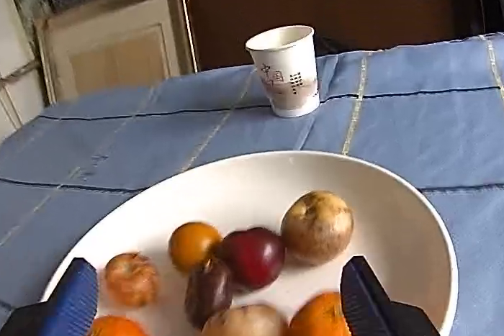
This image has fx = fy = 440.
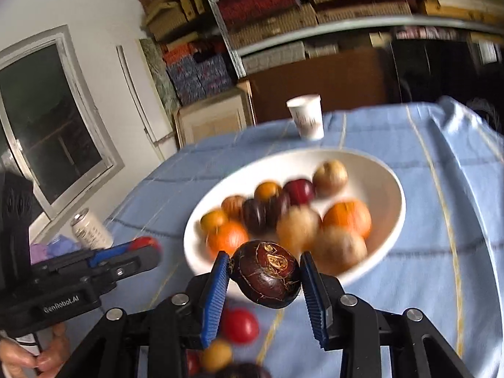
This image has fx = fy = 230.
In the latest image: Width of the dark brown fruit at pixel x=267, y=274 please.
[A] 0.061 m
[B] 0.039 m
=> [B]
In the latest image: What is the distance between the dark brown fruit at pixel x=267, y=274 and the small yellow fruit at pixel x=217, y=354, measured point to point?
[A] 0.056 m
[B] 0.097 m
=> [B]
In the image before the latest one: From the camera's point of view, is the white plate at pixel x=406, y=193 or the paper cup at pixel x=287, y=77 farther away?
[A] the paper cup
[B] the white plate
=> [A]
